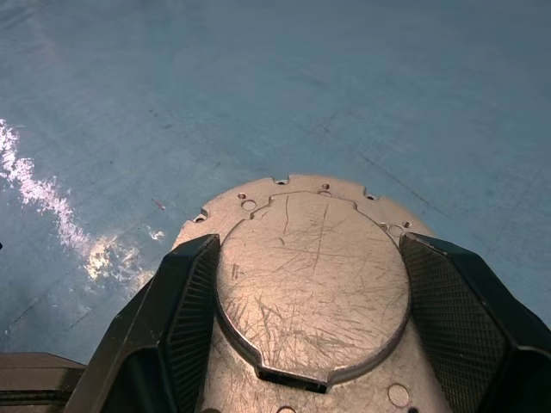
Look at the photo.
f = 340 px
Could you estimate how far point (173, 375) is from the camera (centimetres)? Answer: 6.4
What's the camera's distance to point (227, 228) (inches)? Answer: 4.4
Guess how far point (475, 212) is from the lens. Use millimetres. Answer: 172
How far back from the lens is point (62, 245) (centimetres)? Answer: 17.2
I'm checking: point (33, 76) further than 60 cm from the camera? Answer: no
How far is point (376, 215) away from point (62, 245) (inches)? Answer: 6.1
